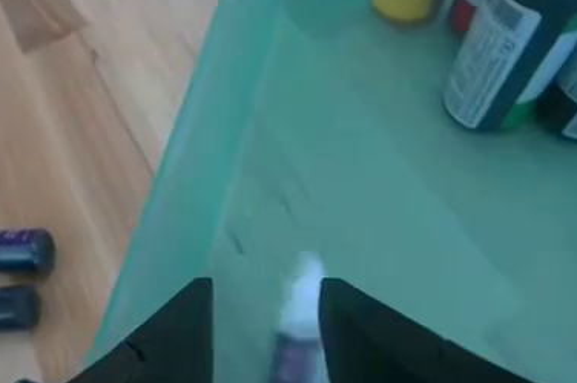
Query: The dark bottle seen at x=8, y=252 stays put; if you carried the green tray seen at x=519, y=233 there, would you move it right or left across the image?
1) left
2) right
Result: 1
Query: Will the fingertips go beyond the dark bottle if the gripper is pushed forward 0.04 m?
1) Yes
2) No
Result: 2
